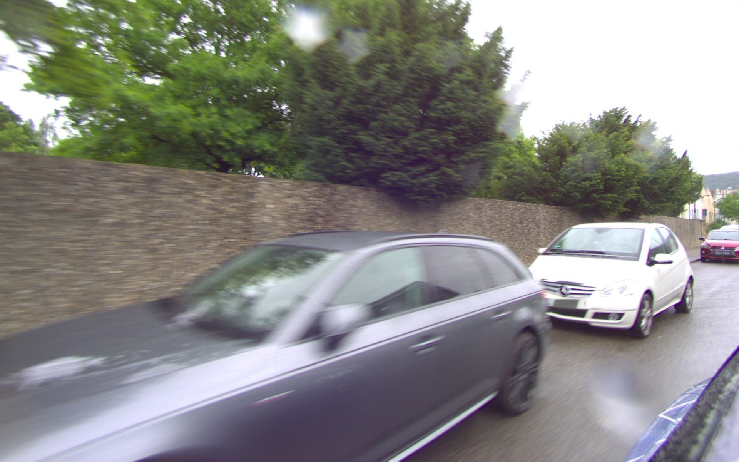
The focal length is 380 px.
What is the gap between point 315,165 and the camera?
787 centimetres

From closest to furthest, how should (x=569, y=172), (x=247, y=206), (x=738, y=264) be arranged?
1. (x=247, y=206)
2. (x=569, y=172)
3. (x=738, y=264)

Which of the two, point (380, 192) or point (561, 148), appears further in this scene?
point (561, 148)

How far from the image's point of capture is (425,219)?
28.9ft

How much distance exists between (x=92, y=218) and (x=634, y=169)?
52.0 feet

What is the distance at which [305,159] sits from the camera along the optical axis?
7.90 meters

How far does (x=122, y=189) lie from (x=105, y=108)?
3.49ft

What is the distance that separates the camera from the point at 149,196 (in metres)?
5.13

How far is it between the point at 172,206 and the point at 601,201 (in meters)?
14.2

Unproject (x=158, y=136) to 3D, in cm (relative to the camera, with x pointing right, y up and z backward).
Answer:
(-802, 340, -1490)

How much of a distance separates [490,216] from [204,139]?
964 cm

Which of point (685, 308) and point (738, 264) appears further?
point (738, 264)

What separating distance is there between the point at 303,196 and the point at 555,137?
11.4m

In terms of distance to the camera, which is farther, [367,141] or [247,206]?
[367,141]

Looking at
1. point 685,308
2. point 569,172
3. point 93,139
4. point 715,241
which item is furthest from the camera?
point 715,241

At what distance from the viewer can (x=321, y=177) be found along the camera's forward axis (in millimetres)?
7821

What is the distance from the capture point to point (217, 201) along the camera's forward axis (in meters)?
5.70

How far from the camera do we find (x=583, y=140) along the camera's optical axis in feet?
50.4

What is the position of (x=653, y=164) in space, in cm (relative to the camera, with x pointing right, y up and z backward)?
(1251, 260, -1654)

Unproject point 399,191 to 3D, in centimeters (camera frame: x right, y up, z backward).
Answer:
(74, 70, -806)

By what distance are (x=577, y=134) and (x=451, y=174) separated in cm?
963

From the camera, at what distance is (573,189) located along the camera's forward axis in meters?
13.6

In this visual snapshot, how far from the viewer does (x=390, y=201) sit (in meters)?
8.09
